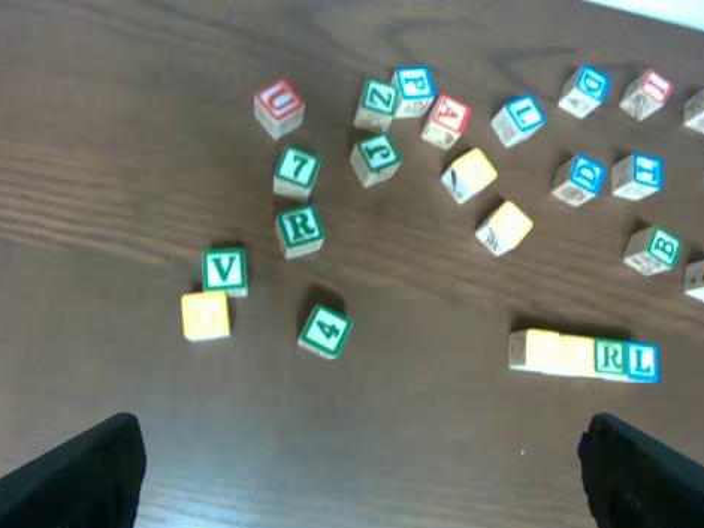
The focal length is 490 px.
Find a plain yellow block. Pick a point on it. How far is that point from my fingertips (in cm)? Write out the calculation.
Where the fingertips would meet: pixel (354, 441), depth ≈ 9.5 cm
Plain yellow block: pixel (204, 305), depth ≈ 34.2 cm
Forward = object depth - fingertip depth = 34.2 - 9.5 = 24.7 cm
Right of the fingertips ≈ -10.9 cm
Down from the fingertips ≈ -0.8 cm
Straight-line distance = sqrt(forward^2 + right^2 + down^2) = sqrt(24.7^2 + (-10.9)^2 + (-0.8)^2) = 27.0 cm
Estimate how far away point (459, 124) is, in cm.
41.5
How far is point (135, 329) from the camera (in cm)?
35.9
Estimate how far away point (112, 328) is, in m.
0.356
